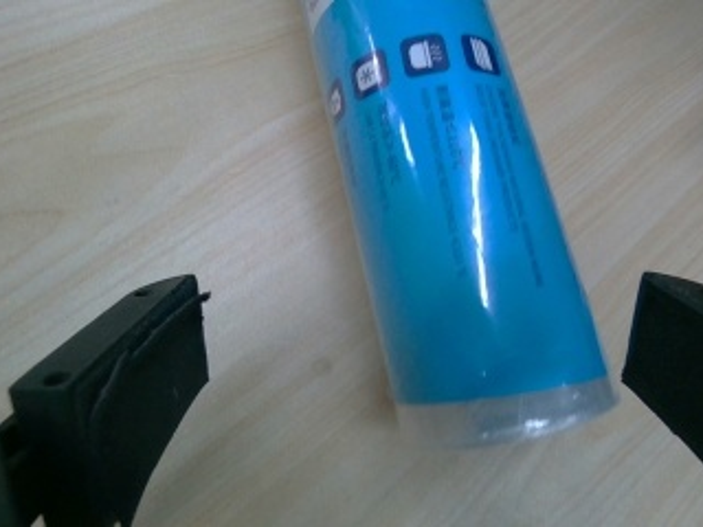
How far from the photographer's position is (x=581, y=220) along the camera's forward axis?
195 millimetres

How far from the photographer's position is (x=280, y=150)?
0.172 metres

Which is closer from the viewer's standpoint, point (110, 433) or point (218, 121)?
point (110, 433)

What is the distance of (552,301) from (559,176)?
97 mm

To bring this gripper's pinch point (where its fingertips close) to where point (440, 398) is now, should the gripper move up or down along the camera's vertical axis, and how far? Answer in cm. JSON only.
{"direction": "down", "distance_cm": 2.7}

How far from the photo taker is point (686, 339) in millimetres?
77

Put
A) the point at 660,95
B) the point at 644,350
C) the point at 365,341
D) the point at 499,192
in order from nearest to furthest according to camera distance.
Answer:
1. the point at 644,350
2. the point at 499,192
3. the point at 365,341
4. the point at 660,95

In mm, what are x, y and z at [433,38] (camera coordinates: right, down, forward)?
(23, -64, 134)

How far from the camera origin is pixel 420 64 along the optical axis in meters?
0.132

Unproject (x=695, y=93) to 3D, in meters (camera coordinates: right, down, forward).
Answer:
(0.174, -0.086, 0.233)

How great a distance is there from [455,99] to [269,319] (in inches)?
3.45

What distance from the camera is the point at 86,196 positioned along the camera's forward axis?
0.152 metres

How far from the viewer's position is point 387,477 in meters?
0.150

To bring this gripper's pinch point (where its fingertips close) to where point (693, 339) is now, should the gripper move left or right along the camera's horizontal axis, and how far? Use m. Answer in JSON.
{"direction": "right", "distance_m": 0.042}

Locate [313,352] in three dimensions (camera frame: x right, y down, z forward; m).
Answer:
(-0.012, 0.029, 0.156)

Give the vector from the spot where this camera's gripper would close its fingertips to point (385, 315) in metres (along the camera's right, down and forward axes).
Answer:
(-0.004, 0.007, 0.021)

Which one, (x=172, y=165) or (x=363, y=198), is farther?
(x=172, y=165)

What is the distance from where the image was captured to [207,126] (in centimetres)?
16.8

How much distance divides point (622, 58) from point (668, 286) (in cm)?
19.6

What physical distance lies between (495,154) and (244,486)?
11.9 centimetres

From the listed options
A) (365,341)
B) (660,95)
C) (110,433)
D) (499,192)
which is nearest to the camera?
(110,433)

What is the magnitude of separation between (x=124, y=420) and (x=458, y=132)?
103 millimetres

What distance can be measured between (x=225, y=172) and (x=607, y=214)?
0.156 metres

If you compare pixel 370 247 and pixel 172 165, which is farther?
pixel 172 165

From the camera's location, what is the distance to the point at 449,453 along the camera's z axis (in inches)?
6.17

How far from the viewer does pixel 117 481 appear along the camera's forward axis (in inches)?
2.60

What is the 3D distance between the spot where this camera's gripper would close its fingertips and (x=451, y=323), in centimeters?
1.7
